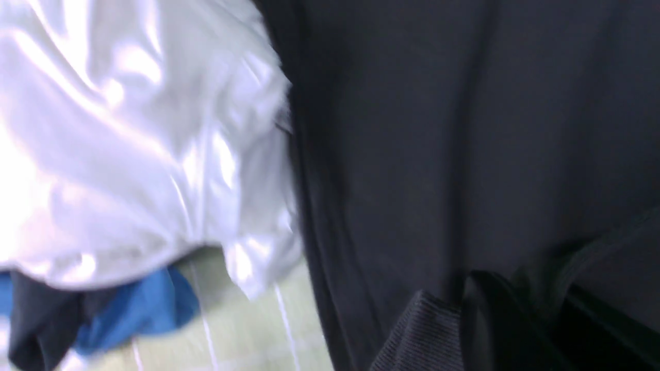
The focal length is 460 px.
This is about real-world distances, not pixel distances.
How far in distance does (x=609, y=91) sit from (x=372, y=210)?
0.492 feet

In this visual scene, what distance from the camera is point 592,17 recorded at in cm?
26.8

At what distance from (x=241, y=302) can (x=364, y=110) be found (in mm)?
137

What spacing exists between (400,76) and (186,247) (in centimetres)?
15.8

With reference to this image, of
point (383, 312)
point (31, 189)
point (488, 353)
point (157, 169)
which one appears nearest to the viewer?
point (488, 353)

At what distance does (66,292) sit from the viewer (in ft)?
0.721

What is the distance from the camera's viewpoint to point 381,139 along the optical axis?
0.277 m

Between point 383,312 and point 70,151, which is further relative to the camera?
point 383,312

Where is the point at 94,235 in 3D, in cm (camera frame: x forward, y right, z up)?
(20.7, -10.5, -1.9)

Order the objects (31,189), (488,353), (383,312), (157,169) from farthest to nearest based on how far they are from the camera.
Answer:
(383,312) → (157,169) → (31,189) → (488,353)

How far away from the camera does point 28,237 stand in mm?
196

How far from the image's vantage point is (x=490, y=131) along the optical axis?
269 millimetres

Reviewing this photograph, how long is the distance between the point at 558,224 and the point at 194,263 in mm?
212

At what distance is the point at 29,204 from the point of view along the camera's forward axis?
0.628 ft

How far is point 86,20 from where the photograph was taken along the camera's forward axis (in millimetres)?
190

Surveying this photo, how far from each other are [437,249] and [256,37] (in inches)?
5.95

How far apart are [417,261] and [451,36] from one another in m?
0.135

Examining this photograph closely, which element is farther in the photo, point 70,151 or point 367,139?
point 367,139

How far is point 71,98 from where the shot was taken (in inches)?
7.56

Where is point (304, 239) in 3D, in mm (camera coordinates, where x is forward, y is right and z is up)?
(265, -16, -28)

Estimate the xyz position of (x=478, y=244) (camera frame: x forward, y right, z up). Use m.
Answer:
(0.264, 0.083, -0.030)

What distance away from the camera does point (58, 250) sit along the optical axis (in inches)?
8.01
